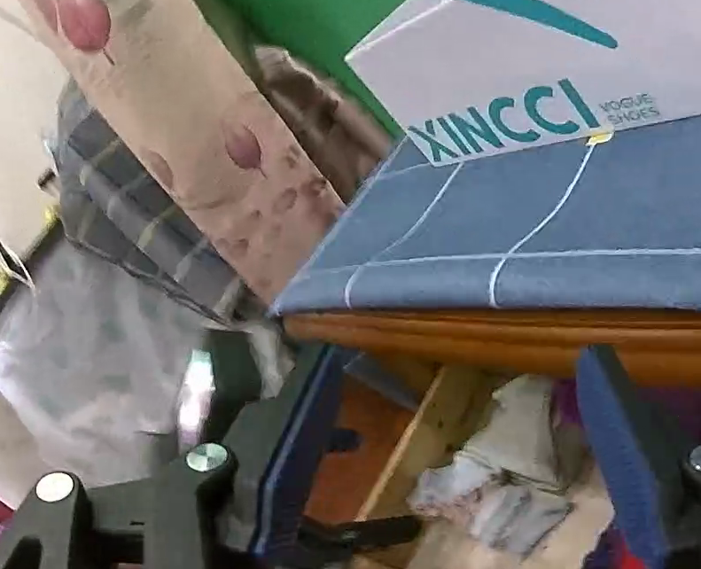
[INFO] the spot at (154, 312) camera distance (inches): 49.9
[INFO] distant one of the spot at (635, 229), the spot at (228, 306): spot at (228, 306)
[INFO] farther target (the spot at (206, 254), the spot at (513, 492)): spot at (206, 254)
[INFO] depth to the spot at (617, 471) (inches): 3.3
